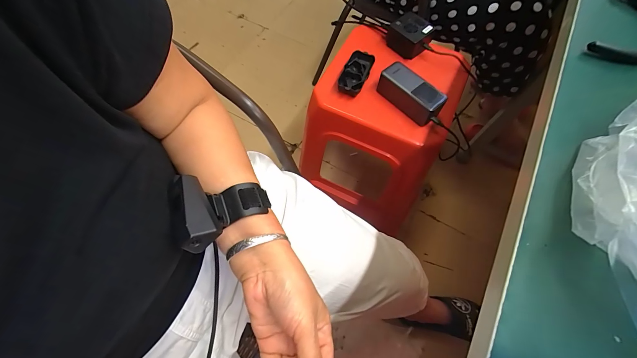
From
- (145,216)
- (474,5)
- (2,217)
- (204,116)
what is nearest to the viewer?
(2,217)

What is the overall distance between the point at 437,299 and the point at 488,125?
619 mm

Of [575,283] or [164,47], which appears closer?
[575,283]

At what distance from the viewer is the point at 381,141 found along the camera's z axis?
0.580m

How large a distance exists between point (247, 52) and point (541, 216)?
4.896ft

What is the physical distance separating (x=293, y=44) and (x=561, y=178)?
4.768 feet

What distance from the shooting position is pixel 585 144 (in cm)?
21.2

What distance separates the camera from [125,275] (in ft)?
0.693

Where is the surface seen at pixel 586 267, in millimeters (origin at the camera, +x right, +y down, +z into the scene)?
(177, 59, 179)

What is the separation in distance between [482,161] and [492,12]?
1.684 feet

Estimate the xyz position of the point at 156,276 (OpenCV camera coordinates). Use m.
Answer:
(-0.139, 0.084, 0.232)

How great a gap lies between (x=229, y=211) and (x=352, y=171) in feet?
2.714

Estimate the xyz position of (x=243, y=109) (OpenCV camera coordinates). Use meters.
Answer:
(-0.114, -0.106, 0.409)

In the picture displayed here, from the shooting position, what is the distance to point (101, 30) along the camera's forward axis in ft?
0.578

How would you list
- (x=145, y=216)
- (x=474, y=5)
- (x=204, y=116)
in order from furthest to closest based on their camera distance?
1. (x=474, y=5)
2. (x=204, y=116)
3. (x=145, y=216)

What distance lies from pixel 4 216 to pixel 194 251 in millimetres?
119

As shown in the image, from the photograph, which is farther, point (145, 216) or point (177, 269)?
point (177, 269)

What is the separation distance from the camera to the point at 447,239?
0.948m

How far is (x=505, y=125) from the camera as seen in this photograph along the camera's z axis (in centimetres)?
87.8

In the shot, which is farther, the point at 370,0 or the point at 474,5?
the point at 370,0

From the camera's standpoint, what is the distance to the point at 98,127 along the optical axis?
7.14 inches

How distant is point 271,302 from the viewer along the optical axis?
24.1 cm

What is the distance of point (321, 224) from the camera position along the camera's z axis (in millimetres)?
417
